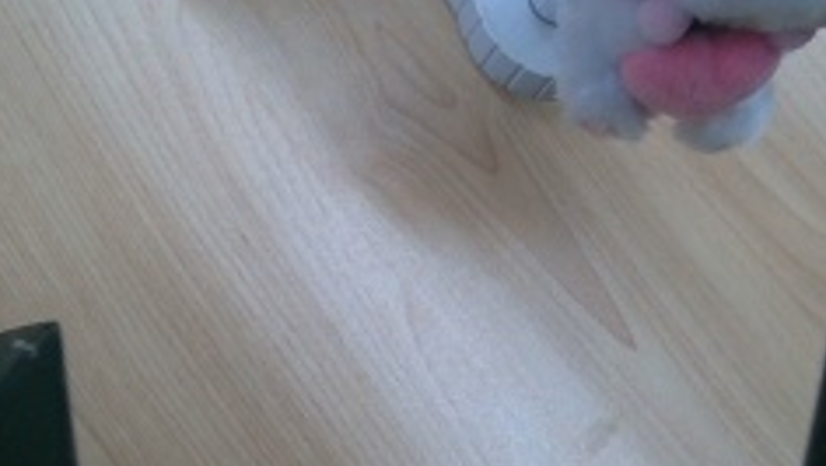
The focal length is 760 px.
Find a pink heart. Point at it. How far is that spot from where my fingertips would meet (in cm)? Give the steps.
Where the fingertips would meet: pixel (429, 348), depth ~ 11.2 cm
Pink heart: pixel (698, 75), depth ~ 14.8 cm
Ahead = object depth - fingertip depth = 14.8 - 11.2 = 3.6 cm
Right of the fingertips ~ 5.5 cm
Down from the fingertips ~ -5.1 cm
Distance = sqrt(ahead**2 + right**2 + down**2) = sqrt(3.6**2 + 5.5**2 + (-5.1)**2) = 8.3 cm
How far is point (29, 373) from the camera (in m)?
0.079
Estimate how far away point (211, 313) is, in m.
0.227
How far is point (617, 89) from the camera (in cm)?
16.4
